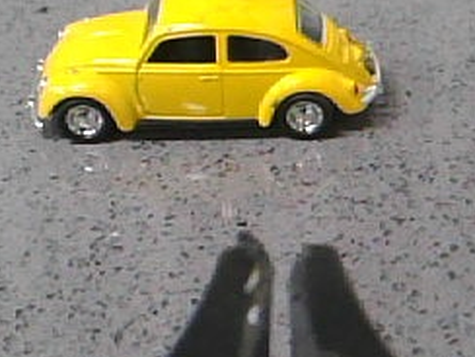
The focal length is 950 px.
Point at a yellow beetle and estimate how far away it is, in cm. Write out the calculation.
Position in the image: (219, 45)
Edge pixels: (43, 61), (372, 55)
Size in the image = sqrt((372 - 43)^2 + (61 - 55)^2) = 329 px
True size ≈ 10.6 cm
Distance = focal length * true size / size in the image = 950 * 10.6 / 329 = 30.6 cm
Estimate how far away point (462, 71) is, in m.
0.334
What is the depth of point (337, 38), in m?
0.307
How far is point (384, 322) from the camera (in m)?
0.233
